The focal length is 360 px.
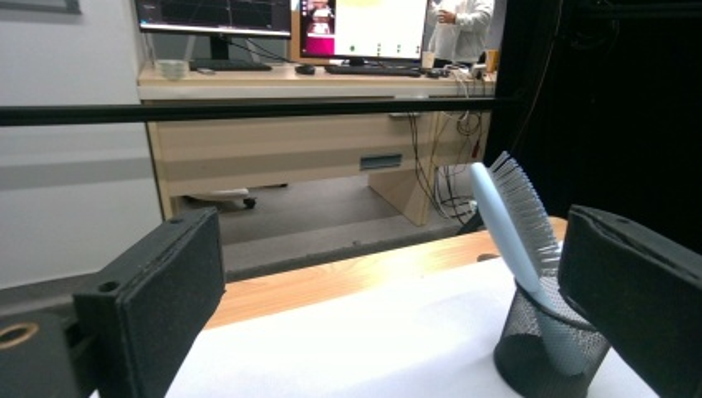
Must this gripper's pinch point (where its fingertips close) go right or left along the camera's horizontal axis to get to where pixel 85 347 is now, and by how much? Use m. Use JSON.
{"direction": "left", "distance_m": 0.050}

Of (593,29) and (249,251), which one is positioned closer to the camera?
(593,29)

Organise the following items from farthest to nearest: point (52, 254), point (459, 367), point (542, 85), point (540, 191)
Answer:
point (540, 191) → point (542, 85) → point (52, 254) → point (459, 367)

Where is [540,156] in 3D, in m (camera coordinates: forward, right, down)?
(1.468, 0.775, -0.174)

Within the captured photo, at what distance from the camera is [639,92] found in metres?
1.221

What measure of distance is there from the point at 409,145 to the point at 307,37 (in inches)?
26.34

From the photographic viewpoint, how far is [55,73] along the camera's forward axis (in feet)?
3.323

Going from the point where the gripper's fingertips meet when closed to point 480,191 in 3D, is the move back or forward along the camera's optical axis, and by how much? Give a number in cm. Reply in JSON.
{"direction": "forward", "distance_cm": 14.8}

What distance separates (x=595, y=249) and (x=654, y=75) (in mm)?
1493

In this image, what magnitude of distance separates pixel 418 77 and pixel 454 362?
1468 millimetres

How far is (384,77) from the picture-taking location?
60.89 inches

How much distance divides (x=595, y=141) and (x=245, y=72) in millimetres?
1397

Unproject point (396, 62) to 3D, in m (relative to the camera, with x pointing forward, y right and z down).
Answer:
(1.778, 0.222, -0.678)

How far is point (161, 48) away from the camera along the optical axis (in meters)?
1.753

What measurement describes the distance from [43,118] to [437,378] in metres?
0.971

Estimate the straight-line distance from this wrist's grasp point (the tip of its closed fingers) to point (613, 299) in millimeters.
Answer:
61

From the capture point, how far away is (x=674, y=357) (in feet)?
0.210

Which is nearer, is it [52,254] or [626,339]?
[626,339]

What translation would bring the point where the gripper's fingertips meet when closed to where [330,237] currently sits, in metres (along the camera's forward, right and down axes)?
(1.623, -0.113, 0.180)

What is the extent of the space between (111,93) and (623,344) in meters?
1.329

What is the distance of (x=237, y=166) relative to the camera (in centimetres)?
138.9

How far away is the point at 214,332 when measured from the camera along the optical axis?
36.6 cm

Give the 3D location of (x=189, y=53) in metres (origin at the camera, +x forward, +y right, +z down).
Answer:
(1.815, -0.824, -0.737)

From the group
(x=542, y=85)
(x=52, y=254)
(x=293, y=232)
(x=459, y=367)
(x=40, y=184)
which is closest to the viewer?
(x=459, y=367)

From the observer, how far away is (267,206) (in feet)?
6.529

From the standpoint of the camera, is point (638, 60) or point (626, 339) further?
point (638, 60)

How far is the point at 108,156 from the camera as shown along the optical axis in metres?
1.154
